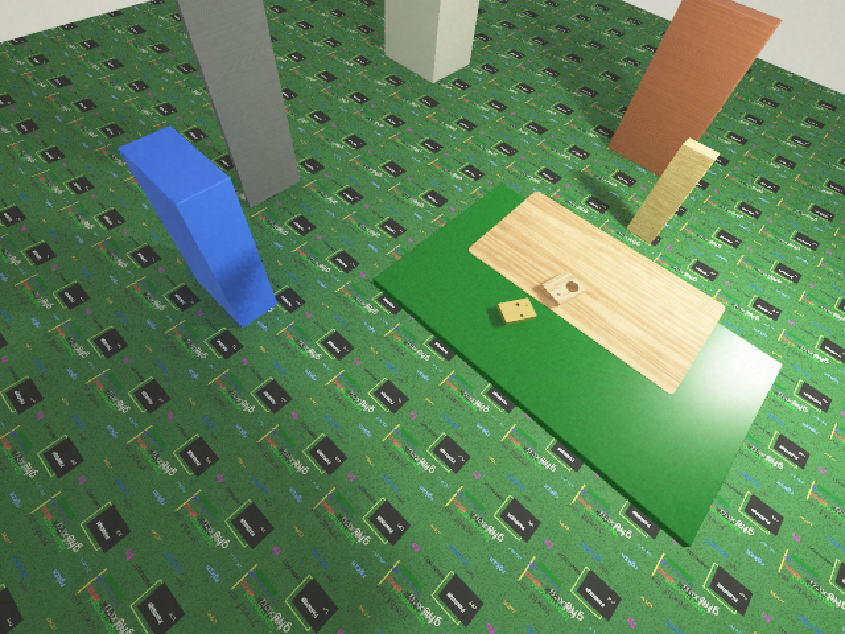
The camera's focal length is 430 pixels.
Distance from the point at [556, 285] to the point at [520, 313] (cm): 15.0
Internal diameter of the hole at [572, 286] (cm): 3.8
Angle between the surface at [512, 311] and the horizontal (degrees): 2
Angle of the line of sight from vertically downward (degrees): 33
